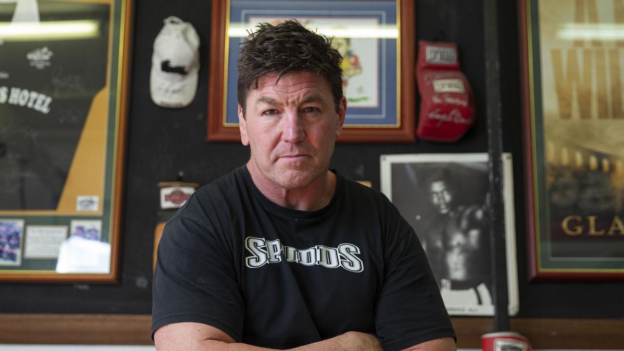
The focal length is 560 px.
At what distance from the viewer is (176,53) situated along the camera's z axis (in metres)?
2.90

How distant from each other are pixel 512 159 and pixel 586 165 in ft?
1.21

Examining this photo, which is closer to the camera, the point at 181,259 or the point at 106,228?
the point at 181,259

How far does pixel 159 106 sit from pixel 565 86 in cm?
213

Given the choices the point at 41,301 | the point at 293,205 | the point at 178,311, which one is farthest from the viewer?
the point at 41,301

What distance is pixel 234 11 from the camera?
3.02 metres

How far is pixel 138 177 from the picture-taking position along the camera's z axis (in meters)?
2.94

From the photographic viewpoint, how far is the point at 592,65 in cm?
293

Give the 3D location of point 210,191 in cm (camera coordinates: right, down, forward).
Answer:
(-31, 5, 172)

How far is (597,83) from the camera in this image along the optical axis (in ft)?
9.57

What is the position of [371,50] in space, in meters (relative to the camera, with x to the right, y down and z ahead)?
(0.32, -0.67, 2.98)

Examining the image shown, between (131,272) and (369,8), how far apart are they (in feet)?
6.13

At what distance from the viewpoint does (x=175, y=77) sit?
2.94 metres

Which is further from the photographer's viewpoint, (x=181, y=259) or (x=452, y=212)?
(x=452, y=212)

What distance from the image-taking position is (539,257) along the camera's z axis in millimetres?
2805

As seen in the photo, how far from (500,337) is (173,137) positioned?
1892 mm

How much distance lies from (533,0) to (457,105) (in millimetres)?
765

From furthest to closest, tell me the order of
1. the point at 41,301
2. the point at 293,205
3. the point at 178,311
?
the point at 41,301
the point at 293,205
the point at 178,311

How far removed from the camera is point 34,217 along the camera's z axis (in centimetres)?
287

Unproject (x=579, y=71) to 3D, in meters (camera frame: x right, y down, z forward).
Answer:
(1.40, -0.54, 2.92)

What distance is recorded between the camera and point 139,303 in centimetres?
283

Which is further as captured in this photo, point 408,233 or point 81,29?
point 81,29

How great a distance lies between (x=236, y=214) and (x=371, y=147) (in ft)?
4.61
